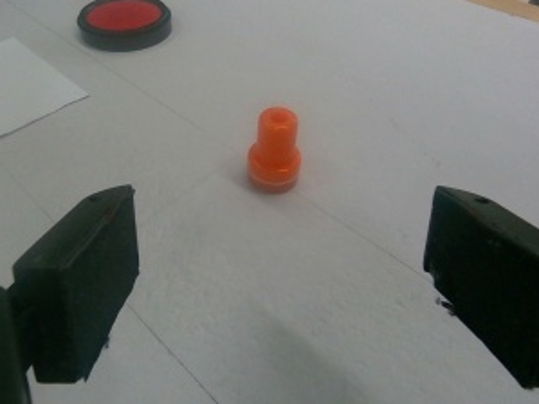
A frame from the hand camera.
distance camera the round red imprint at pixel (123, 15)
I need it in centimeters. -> 29.3 centimeters.
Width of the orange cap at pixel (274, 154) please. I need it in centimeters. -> 2.2 centimeters.
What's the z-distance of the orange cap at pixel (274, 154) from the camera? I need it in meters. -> 0.177 meters.
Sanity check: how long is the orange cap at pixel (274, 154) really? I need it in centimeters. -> 4.0 centimeters.
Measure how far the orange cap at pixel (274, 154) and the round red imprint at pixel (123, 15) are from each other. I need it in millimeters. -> 194 millimeters.
